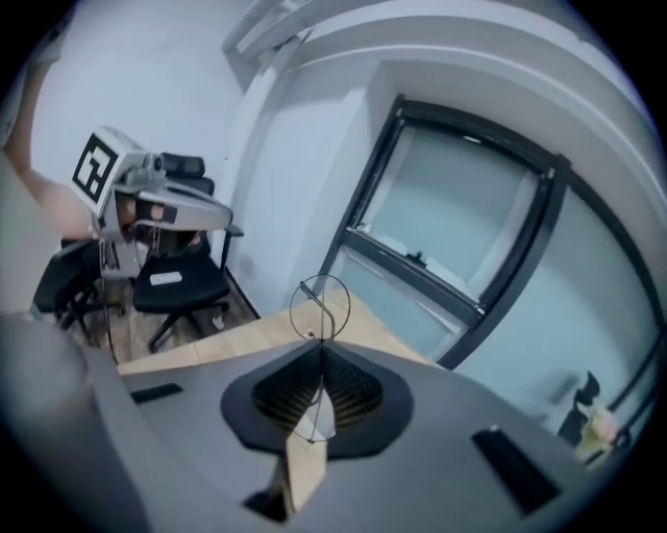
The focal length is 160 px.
From the viewpoint of this photo, the spot at pixel <464, 329> is 0.62 m away.
Along the camera's viewing axis, the spot at pixel <244, 301> is 1.21 m out.
As for the spot at pixel <323, 143> and the spot at pixel <356, 222>, the farther away is the spot at pixel <356, 222>.
Straight-line distance, the spot at pixel <228, 219> to the spot at pixel <464, 329>: 0.99 m.
Measured from the camera, the spot at pixel <228, 219> is 0.15 m away.
The actual distance between the spot at pixel <323, 143> and the spot at pixel <366, 218> is close to 0.47 m.
The actual distance between the spot at pixel <244, 301> and the spot at pixel <356, 222> is close to 1.08 m.
